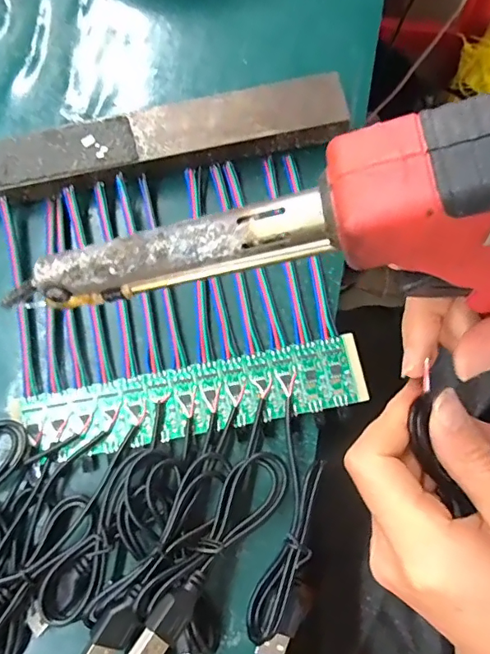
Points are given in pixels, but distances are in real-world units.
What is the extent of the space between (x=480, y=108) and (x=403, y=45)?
110.8cm

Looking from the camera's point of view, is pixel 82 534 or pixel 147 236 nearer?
pixel 147 236

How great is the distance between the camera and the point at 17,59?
0.27 m

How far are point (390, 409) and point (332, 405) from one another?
0.04 meters

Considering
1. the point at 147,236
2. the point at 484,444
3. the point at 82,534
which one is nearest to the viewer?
the point at 147,236

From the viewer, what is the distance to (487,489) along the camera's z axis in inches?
6.77

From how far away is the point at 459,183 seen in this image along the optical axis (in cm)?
10.5

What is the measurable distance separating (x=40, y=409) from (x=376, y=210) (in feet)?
0.61

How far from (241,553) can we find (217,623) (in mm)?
31

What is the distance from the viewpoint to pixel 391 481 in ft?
0.55

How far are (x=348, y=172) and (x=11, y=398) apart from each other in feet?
0.63

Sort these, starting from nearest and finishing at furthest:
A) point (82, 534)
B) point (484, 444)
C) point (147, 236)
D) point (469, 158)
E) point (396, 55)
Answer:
point (469, 158) → point (147, 236) → point (484, 444) → point (82, 534) → point (396, 55)

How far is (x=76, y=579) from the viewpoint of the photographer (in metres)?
0.20

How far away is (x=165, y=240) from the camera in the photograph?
0.431 ft

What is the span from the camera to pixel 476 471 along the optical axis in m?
0.17

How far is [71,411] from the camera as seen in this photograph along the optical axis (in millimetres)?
227

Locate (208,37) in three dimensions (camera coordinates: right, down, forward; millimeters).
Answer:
(-21, -162, 278)

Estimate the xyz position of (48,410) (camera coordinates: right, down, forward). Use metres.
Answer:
(-0.093, 0.040, 0.228)

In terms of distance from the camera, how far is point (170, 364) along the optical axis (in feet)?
0.77

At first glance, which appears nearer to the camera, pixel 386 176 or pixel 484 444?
pixel 386 176

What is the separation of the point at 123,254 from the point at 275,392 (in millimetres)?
118

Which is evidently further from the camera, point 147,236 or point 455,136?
point 147,236

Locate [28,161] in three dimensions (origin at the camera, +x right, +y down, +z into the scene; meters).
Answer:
(-0.104, -0.079, 0.235)
